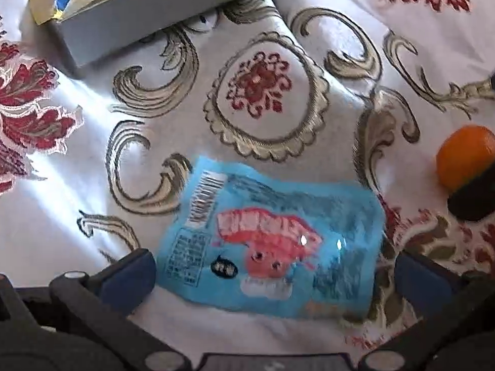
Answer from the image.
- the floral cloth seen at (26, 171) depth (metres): 0.16
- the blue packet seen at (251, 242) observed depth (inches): 6
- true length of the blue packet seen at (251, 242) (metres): 0.09
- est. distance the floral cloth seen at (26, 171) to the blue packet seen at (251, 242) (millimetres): 121
